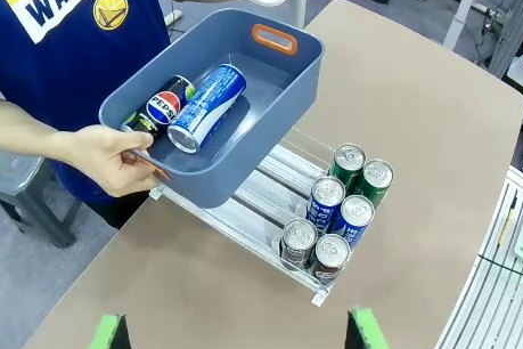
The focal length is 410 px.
[request] From the camera's view, a person staring at the green can at pixel column 377, row 177 hears 'look at the dark can at pixel column 160, row 111'. Which way do they turn, right or left?
[reply] Left.
[request] If y increases upward from the bottom of the image, is the y of the dark can at pixel column 160, row 111 minus the y of the green can at pixel column 377, row 177 positive or negative?
[reply] Positive.
[request] A scan reads the image's pixels row by row starting from the top. Which does it reach first, the green can at pixel column 377, row 177 or the dark can at pixel column 160, row 111?
[reply] The dark can.
